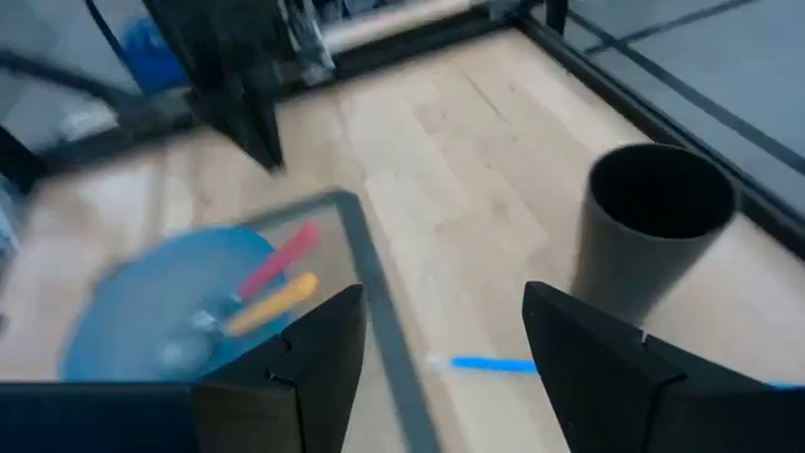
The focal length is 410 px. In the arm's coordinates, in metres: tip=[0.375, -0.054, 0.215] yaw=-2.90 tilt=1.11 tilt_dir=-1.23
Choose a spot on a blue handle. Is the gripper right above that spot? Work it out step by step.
Blue handle: at (494, 365)
Where the gripper would land: below the picture
Error right in the picture ≈ 0.017 m
Error up in the picture ≈ 0.070 m
Picture right, in the arm's axes = (cos(yaw), sin(yaw)) = (cos(-2.90), sin(-2.90)) = (-0.971, -0.239)
Picture up, in the arm's axes = (-sin(yaw), cos(yaw)) = (0.239, -0.971)
Move = error right × picture right + error up × picture up = 0.017 × (-0.971, -0.239) + 0.070 × (0.239, -0.971) = (0.000, -0.072) m
Target = tip + move = (0.375, -0.054) + (0.000, -0.072) = (0.375, -0.126) m
Distance to move = √(0.000² + (-0.072)²) = 0.072 m
Lined up (within 0.02 m)? 0.072 ≥ 0.02, so no
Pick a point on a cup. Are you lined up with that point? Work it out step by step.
Cup: at (654, 225)
Where the gripper would land: below the picture
Error right in the picture ≈ 0.137 m
Error up in the picture ≈ 0.131 m
Picture right, in the arm's axes = (cos(yaw), sin(yaw)) = (cos(-2.90), sin(-2.90)) = (-0.971, -0.239)
Picture up, in the arm's axes = (-sin(yaw), cos(yaw)) = (0.239, -0.971)
Move = error right × picture right + error up × picture up = 0.137 × (-0.971, -0.239) + 0.131 × (0.239, -0.971) = (-0.102, -0.160) m
Target = tip + move = (0.375, -0.054) + (-0.102, -0.160) = (0.273, -0.214) m
Distance to move = √((-0.102)² + (-0.160)²) = 0.190 m
Lined up (within 0.02 m)? 0.190 ≥ 0.02, so no
